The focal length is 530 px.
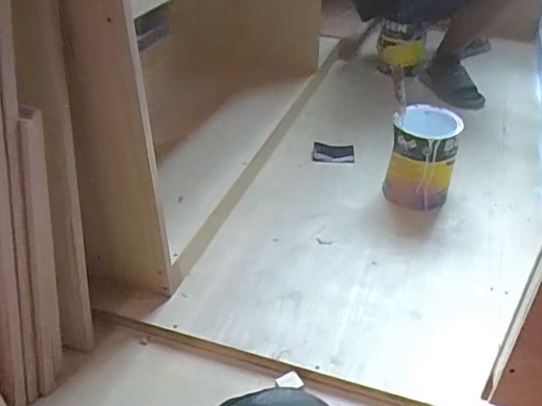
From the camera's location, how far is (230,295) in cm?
105.6

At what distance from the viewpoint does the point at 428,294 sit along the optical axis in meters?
1.011

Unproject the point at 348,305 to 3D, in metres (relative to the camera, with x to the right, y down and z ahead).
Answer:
(0.150, 0.197, 1.012)

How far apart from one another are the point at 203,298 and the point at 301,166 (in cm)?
48.0

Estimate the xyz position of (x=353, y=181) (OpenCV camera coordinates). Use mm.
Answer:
(203, -52, 1296)

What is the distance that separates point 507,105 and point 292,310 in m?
0.912

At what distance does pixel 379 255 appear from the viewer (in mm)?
1092

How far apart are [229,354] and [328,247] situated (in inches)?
13.12

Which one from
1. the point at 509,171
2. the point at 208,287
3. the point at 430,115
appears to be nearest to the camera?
the point at 208,287

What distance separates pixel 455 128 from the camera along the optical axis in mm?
1097

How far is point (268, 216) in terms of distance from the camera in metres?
1.256

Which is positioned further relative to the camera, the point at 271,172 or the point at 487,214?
the point at 271,172

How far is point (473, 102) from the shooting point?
150.2cm

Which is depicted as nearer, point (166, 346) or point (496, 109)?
point (166, 346)

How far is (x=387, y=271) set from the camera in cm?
106.8

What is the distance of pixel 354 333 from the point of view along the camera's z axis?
0.957 m

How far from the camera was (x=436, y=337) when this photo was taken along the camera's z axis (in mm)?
932

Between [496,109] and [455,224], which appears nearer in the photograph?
[455,224]

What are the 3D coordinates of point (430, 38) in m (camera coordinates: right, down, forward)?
(0.498, -0.513, 1.625)

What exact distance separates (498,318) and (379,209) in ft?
1.143

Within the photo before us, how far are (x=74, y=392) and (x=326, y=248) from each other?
0.553 meters

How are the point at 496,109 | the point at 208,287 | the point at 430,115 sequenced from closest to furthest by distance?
the point at 208,287, the point at 430,115, the point at 496,109

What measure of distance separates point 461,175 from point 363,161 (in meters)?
0.243
